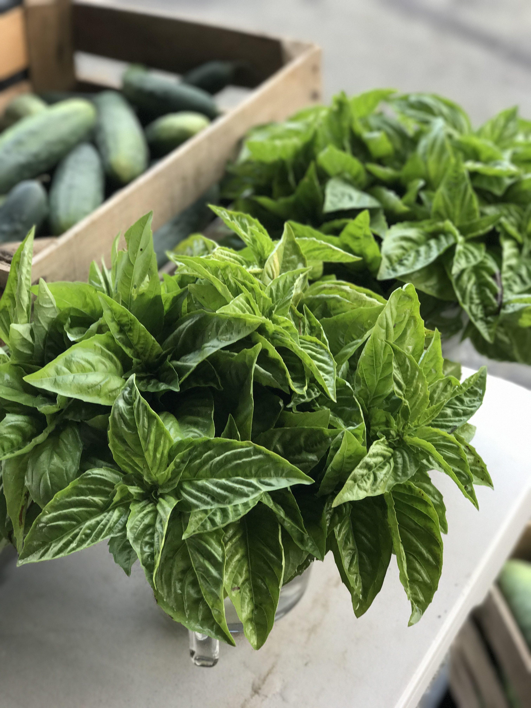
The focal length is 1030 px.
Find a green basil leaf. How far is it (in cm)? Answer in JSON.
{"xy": [229, 473], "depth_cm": 66.4}
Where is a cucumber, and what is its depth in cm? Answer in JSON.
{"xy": [164, 94], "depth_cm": 128.6}
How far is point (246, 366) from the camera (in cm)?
69.7
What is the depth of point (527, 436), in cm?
90.2
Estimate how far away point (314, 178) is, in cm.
98.4
